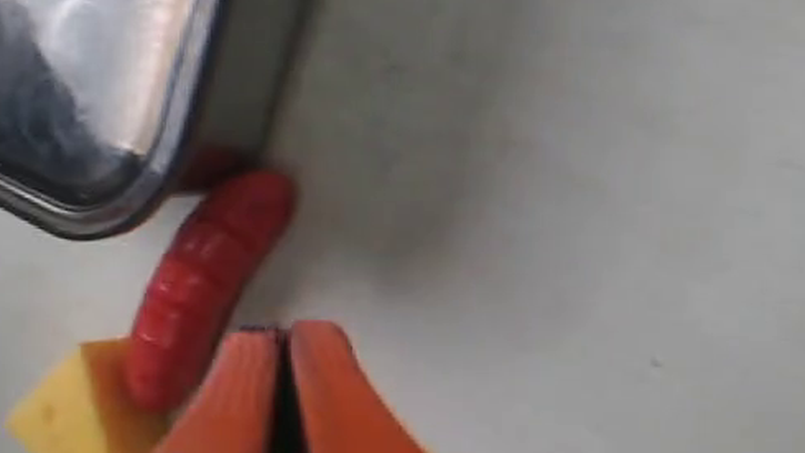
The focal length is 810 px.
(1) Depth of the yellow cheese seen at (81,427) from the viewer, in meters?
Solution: 0.285m.
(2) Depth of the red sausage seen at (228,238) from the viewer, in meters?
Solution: 0.266m.
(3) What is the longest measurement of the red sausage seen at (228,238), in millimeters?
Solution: Best guess, 91mm.
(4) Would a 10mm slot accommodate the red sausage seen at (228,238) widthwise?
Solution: Nope.
